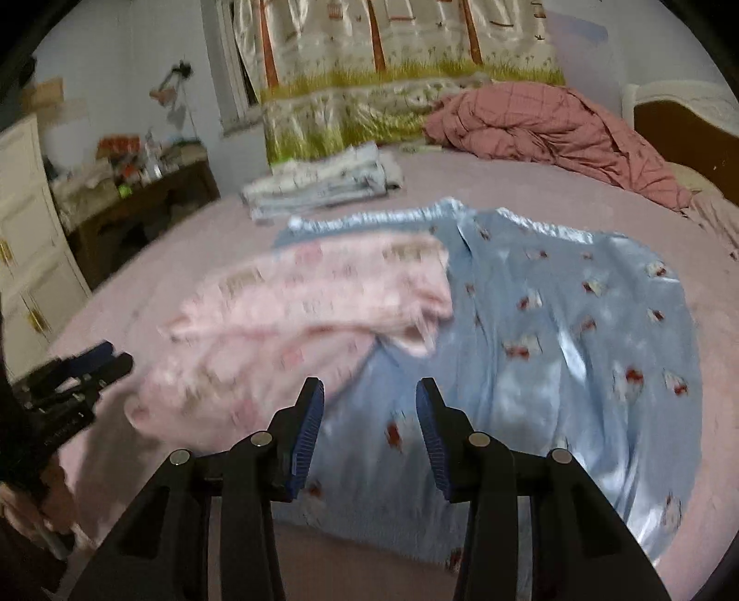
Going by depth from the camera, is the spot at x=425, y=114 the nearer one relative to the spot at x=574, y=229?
No.
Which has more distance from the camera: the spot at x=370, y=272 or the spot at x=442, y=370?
The spot at x=370, y=272 is deeper.
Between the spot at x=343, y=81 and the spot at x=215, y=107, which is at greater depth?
My answer is the spot at x=215, y=107.
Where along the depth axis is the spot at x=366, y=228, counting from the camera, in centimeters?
Somewhere near 40.7 centimetres.
